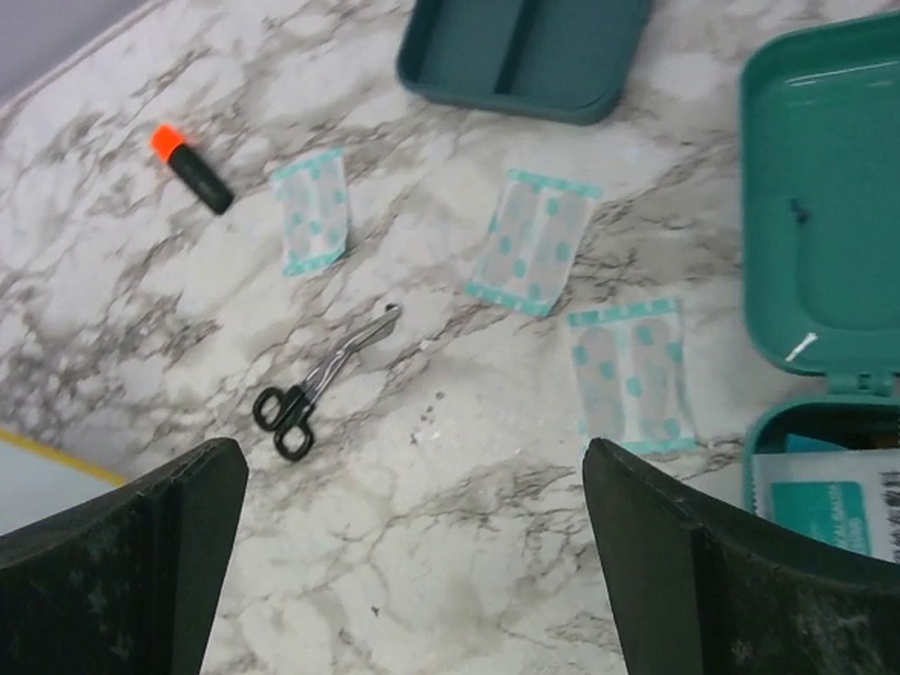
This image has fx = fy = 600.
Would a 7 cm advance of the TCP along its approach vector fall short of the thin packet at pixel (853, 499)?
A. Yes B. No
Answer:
B
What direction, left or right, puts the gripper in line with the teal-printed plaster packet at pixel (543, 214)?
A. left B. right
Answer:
B
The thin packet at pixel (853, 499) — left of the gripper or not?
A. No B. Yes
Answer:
A
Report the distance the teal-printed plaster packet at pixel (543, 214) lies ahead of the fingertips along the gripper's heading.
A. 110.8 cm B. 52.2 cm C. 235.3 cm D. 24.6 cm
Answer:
D
